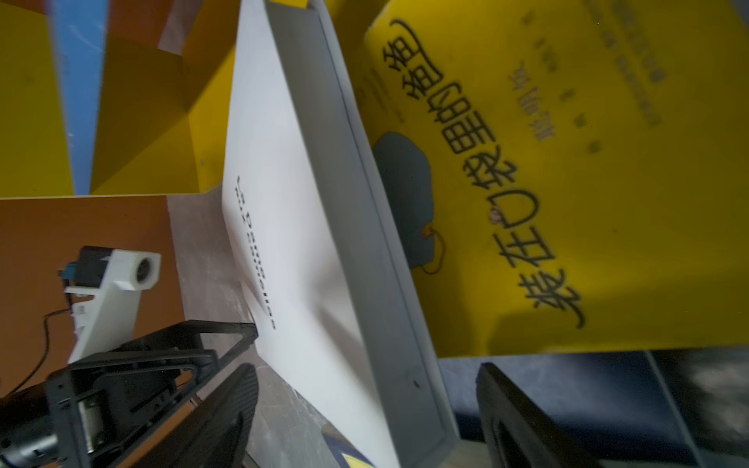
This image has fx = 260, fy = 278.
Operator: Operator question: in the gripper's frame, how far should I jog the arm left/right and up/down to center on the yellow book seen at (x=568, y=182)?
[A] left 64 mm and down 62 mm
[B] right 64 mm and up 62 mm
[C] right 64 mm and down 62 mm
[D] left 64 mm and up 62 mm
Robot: B
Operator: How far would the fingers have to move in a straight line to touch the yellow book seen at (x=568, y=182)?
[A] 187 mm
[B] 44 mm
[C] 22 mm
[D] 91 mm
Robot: D
